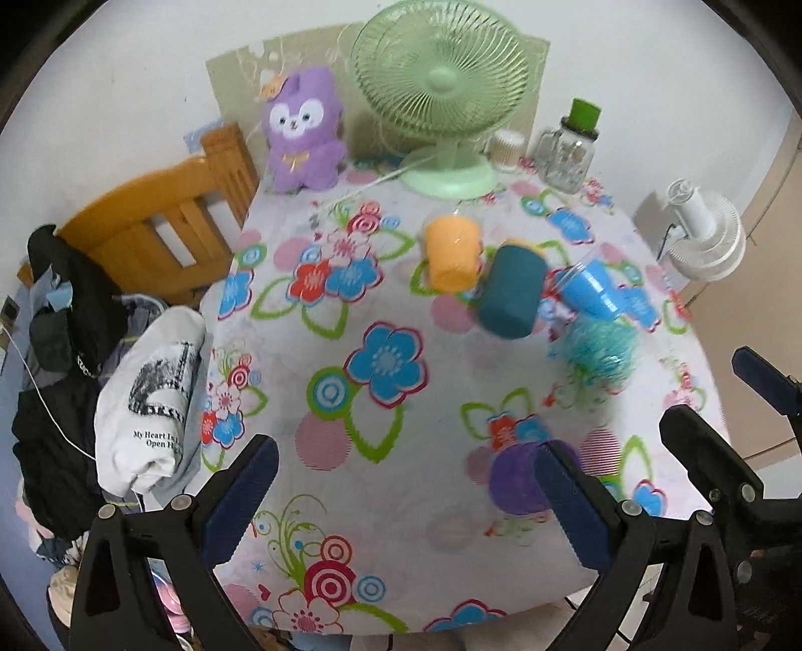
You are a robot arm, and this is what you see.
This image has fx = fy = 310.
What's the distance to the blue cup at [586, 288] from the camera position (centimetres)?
It's about 30.6 centimetres away.

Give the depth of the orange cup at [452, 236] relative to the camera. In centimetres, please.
That's 32.5 centimetres.

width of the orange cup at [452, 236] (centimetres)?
About 6.2 centimetres across.

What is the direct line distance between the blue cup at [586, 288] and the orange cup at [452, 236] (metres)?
approx 0.167 metres

